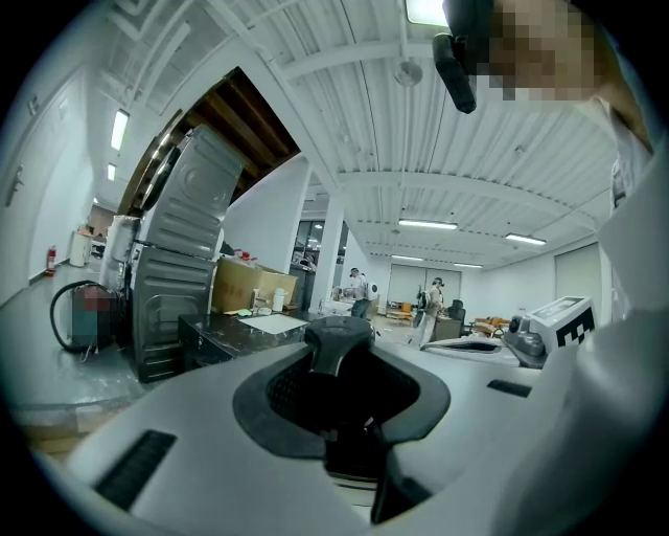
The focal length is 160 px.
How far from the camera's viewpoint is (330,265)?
8.434 feet

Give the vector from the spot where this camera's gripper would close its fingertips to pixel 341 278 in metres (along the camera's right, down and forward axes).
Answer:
(0.191, 0.455, 5.250)

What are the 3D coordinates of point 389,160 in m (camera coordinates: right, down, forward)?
(0.783, -1.504, 1.993)

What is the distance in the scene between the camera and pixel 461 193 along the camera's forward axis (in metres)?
2.206

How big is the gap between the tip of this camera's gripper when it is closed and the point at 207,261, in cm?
122.7

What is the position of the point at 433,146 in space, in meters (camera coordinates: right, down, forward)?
(1.230, -1.487, 1.523)

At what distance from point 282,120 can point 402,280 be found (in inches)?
257.39

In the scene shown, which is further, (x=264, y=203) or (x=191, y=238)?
(x=264, y=203)

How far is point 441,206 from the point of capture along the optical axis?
2.796 meters

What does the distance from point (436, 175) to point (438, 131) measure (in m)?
0.781

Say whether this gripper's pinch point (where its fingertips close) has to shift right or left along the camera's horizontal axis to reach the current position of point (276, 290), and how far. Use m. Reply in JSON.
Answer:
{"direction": "left", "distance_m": 0.500}

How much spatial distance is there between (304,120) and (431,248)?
17.734 ft

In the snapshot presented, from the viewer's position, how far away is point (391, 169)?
2.153 meters

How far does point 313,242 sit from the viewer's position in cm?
699.5

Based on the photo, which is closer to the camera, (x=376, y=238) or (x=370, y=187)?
(x=370, y=187)

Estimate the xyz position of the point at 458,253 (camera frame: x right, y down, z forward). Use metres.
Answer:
(4.380, -0.365, 4.802)

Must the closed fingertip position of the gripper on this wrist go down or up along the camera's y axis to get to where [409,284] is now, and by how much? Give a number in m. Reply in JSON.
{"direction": "down", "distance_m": 0.799}

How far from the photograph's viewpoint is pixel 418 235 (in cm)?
435.4

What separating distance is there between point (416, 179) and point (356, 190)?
3.908ft

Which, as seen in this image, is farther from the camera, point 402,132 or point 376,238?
point 376,238

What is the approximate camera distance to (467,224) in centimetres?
312.2

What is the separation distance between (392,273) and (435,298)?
134.53 inches

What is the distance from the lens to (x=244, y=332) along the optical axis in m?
0.656

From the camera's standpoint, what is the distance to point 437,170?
1.898 meters

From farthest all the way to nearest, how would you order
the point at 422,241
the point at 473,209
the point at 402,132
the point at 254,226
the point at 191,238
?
the point at 422,241 > the point at 473,209 > the point at 254,226 > the point at 402,132 > the point at 191,238

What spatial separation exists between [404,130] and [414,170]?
75.9cm

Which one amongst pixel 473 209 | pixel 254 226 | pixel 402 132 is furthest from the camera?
pixel 473 209
